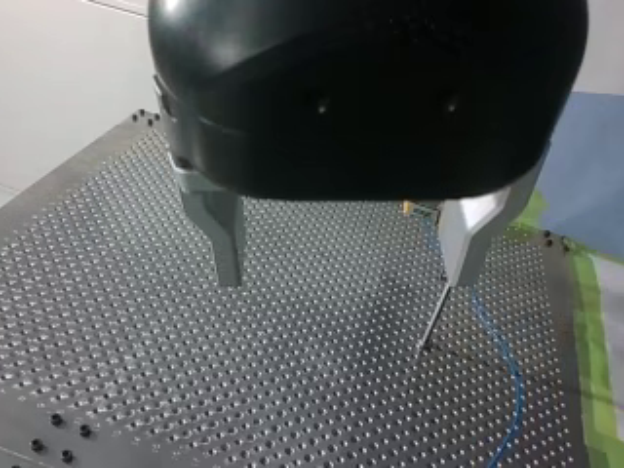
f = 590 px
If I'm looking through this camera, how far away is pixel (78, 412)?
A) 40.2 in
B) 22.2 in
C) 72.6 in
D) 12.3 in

B

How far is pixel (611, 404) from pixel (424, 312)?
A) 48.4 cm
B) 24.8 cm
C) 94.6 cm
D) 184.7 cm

B

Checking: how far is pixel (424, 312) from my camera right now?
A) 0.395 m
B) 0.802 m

B

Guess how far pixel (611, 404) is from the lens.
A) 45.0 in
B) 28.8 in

B

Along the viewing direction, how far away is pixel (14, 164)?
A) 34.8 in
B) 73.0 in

B

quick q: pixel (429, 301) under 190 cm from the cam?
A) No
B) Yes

B

